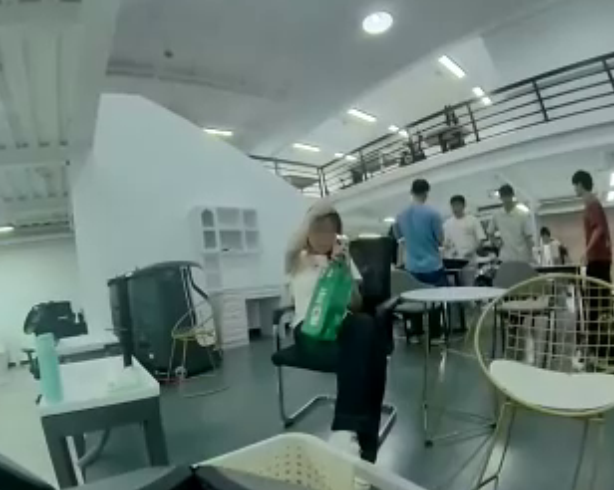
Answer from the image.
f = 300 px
which farther the spot at pixel (258, 307) vs the spot at pixel (357, 122) = the spot at pixel (357, 122)
d(the spot at pixel (22, 174), the spot at pixel (258, 307)) = 12.3 ft
closer: the spot at pixel (206, 42) or the spot at pixel (22, 174) = the spot at pixel (22, 174)
closer one (the spot at pixel (32, 245), the spot at pixel (124, 184)) = the spot at pixel (124, 184)
